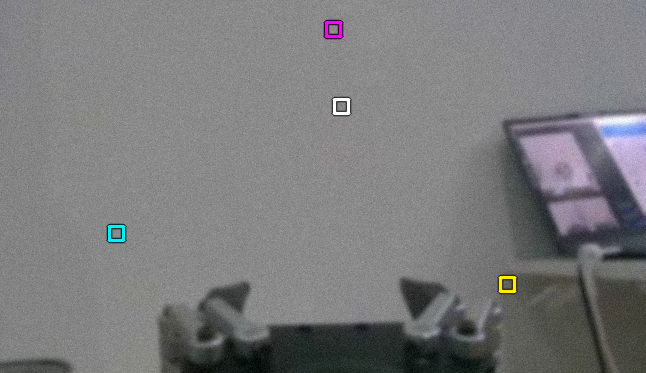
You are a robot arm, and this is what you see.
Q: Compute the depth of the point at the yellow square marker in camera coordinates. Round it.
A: 29 inches
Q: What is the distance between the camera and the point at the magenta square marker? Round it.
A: 29 inches
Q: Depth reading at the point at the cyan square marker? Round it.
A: 24 inches
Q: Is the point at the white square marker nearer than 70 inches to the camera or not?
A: Yes
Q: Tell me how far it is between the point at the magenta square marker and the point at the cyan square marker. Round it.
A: 20 inches
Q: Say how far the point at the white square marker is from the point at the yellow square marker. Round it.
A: 18 inches
